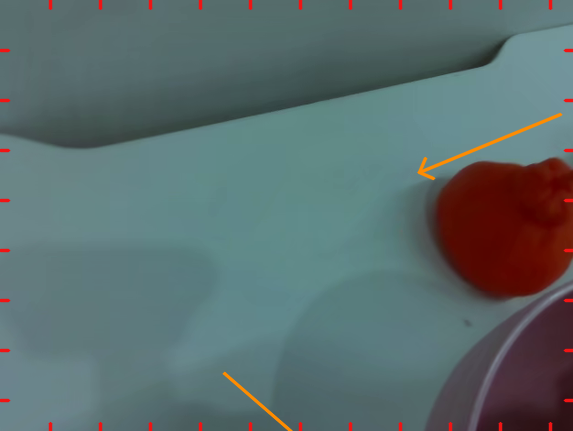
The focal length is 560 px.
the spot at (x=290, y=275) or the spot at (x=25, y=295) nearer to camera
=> The spot at (x=25, y=295)
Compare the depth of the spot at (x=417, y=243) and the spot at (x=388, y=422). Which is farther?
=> The spot at (x=417, y=243)
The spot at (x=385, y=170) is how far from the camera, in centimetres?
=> 34.2 cm
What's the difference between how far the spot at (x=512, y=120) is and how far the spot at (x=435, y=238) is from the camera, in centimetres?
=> 6.9 cm
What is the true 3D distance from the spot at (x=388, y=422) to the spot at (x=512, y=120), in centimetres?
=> 23.6 cm
